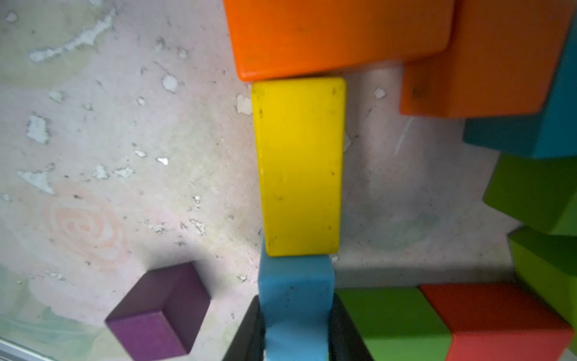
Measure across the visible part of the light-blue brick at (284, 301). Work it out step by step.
Real size ≈ 2.9 cm
Edge pixels: (259, 300), (332, 304)
Apparent size = √((332 - 259)² + (304 - 300)²) = 73 px
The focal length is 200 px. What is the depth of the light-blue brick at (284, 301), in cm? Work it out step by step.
Distance from the camera = focal length × real size / apparent size = 200 × 2.9 / 73 = 7.9 cm
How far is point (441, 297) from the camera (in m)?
0.11
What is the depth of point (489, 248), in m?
0.11
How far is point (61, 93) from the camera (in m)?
0.08
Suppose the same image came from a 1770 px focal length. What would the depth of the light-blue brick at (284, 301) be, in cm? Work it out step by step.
Distance from the camera = focal length × real size / apparent size = 1770 × 2.9 / 73 = 70.3 cm
